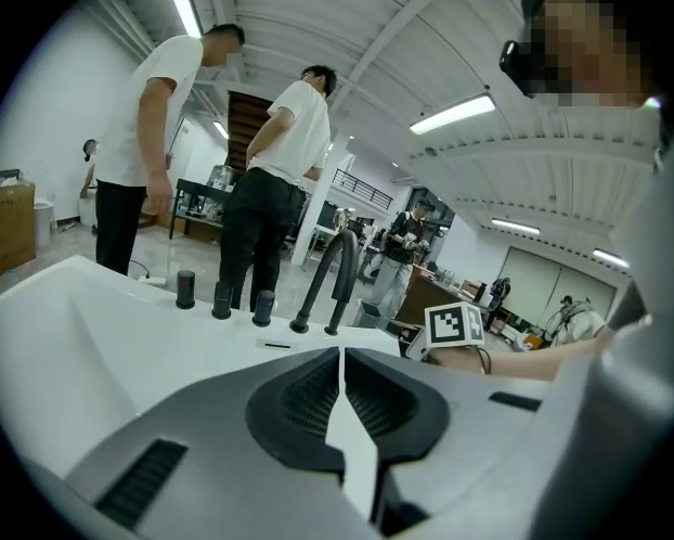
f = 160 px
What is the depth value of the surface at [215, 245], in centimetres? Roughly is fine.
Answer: About 228 centimetres
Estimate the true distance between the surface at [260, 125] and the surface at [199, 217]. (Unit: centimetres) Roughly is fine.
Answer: About 228 centimetres
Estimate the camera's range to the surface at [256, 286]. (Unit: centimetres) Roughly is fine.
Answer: About 102 centimetres
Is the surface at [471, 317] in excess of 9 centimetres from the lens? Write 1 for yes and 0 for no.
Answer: 1
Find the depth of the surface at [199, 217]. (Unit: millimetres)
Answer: About 2107 millimetres
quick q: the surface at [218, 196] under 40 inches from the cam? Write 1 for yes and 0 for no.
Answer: 0
